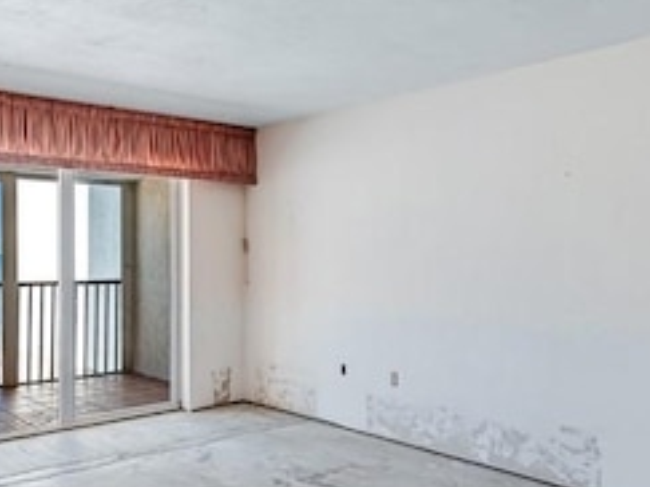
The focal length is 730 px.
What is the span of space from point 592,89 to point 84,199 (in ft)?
14.0

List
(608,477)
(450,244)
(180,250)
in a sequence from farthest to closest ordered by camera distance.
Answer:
(180,250) > (450,244) > (608,477)

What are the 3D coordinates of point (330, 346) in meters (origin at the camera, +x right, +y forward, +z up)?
(0.04, 5.60, -0.79)

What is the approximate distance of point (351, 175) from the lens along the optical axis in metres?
5.43

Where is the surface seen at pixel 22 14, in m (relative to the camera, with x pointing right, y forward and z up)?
(-1.37, 3.34, 1.03)

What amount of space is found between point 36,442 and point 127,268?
2.30 metres

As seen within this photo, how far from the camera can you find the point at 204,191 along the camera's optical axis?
613 cm

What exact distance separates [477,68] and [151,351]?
415 centimetres

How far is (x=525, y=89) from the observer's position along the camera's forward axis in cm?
432

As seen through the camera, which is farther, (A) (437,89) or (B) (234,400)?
(B) (234,400)

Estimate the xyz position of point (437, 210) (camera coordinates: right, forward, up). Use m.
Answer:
(0.74, 4.82, 0.22)

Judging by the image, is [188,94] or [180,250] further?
[180,250]

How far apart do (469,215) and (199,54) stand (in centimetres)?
191

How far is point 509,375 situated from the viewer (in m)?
4.38

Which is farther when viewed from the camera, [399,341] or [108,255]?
[108,255]

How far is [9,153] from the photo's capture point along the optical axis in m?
4.84

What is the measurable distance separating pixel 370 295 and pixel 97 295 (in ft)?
9.63

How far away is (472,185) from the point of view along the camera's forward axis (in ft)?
15.1

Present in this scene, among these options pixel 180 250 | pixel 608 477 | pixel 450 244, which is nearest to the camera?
pixel 608 477

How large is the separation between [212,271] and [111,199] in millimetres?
1517

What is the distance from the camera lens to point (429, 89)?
191 inches

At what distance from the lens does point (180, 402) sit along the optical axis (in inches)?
236

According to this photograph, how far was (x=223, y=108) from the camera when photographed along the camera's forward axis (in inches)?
213
